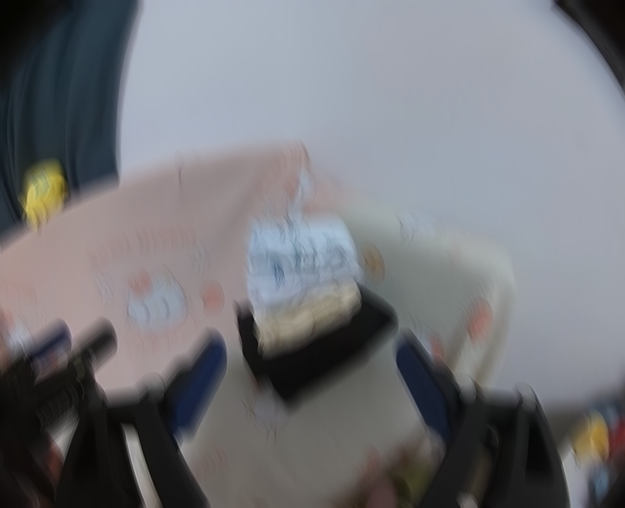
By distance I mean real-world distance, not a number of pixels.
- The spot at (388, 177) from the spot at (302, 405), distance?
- Roughly 54.8 cm in a straight line.
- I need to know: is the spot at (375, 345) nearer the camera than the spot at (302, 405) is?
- no
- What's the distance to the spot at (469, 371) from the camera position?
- The spot at (469, 371) sits about 31.0 cm away.
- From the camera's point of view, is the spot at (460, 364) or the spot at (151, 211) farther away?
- My answer is the spot at (151, 211).
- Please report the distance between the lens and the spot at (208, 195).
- Roughly 61.4 cm.
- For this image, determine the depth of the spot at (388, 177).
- Depth: 56.3 cm.
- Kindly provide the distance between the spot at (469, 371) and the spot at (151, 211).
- They're about 80.4 cm apart.
